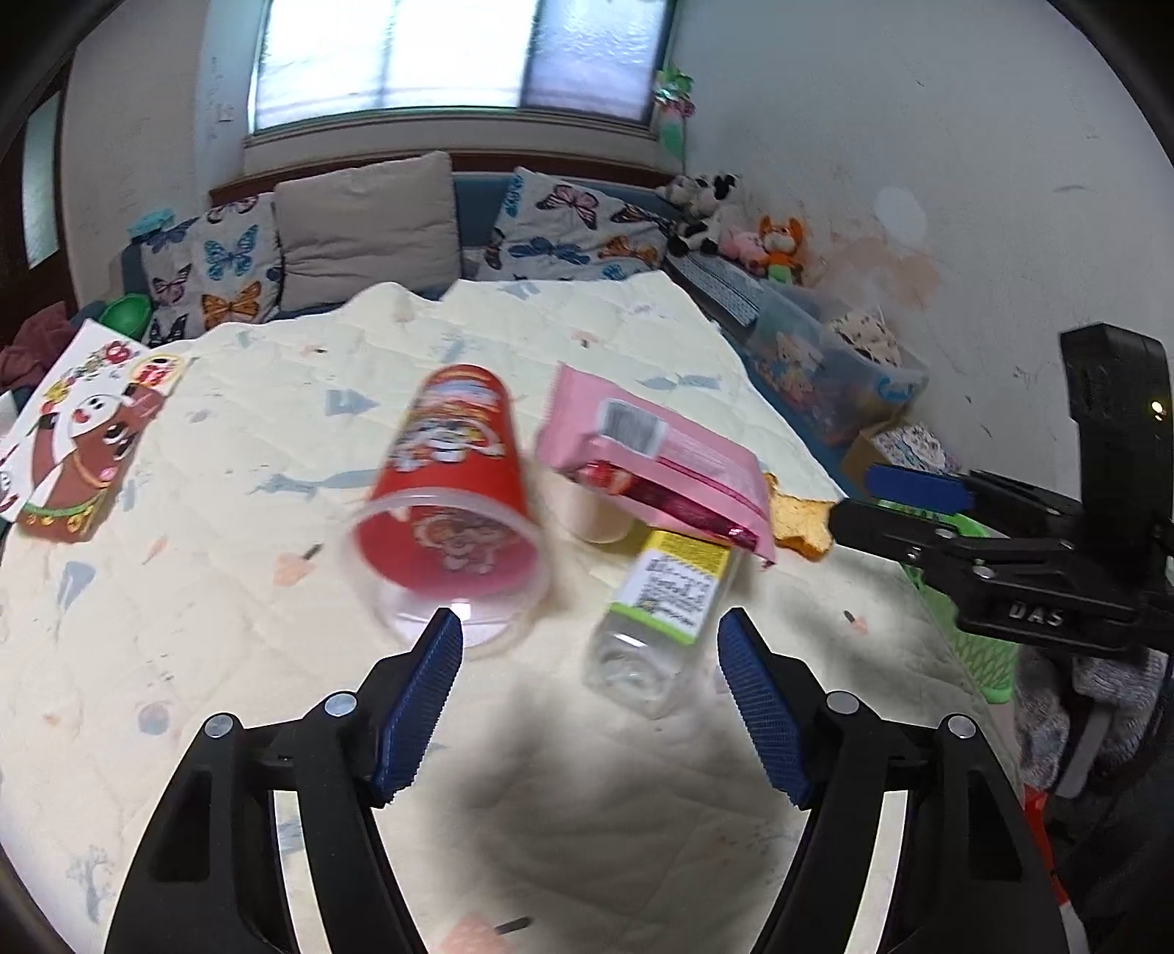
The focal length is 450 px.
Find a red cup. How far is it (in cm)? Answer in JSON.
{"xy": [446, 501], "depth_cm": 15.1}
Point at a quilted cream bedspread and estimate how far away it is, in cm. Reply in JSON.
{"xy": [569, 823], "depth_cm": 15.4}
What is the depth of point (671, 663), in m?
0.164
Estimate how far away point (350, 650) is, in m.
0.190
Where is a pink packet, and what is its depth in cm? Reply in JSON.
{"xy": [662, 468], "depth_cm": 19.5}
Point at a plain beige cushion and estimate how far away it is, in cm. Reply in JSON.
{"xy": [352, 230], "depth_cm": 107.8}
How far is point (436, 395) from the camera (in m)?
0.203
